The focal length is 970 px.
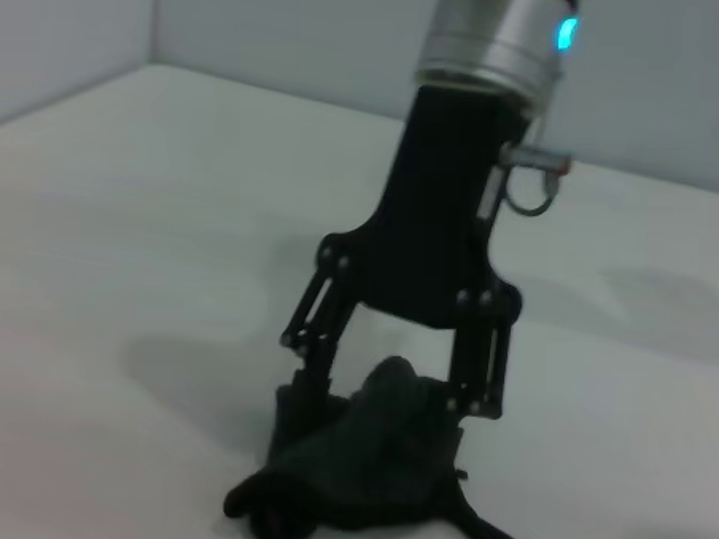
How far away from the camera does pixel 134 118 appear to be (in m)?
0.828

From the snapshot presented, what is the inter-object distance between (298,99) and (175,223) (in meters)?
0.333

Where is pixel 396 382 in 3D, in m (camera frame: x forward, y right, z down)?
(0.452, 0.017, 0.053)

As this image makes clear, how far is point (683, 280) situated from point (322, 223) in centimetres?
26.3

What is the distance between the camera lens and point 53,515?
1.303 feet

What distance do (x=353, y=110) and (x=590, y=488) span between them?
561mm

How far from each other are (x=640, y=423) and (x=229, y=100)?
532 mm

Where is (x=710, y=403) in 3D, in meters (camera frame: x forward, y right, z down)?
(0.562, 0.199, 0.076)

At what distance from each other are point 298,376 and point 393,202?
0.093 metres

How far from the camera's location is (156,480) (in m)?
0.427

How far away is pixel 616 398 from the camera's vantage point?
0.550m

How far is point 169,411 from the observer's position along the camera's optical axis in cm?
47.3

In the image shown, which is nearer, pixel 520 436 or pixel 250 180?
pixel 520 436

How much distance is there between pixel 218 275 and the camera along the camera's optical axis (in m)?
0.602

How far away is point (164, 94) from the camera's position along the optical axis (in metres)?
0.899

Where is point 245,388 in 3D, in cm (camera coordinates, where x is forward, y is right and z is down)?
(50.0, -5.9, 6.2)

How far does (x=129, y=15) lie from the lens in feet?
3.005

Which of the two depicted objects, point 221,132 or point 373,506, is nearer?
point 373,506

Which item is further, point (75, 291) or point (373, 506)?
point (75, 291)

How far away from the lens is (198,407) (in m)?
0.478

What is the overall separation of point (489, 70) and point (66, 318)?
10.82 inches

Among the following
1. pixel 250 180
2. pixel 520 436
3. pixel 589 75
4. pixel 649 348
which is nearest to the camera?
pixel 520 436

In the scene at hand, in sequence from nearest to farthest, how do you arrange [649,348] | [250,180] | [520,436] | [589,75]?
1. [520,436]
2. [649,348]
3. [250,180]
4. [589,75]
